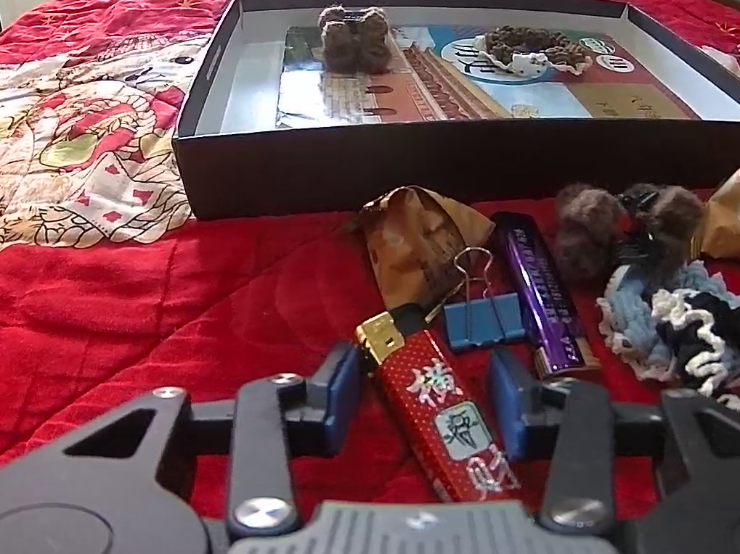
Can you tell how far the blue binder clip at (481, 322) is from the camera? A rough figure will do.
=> about 18 centimetres
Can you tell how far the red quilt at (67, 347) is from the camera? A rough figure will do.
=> about 16 centimetres
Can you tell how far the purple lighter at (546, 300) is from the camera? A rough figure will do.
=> about 18 centimetres
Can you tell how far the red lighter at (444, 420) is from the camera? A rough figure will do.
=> about 13 centimetres
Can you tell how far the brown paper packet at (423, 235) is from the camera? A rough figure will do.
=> about 18 centimetres
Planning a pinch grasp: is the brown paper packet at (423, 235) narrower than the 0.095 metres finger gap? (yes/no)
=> yes
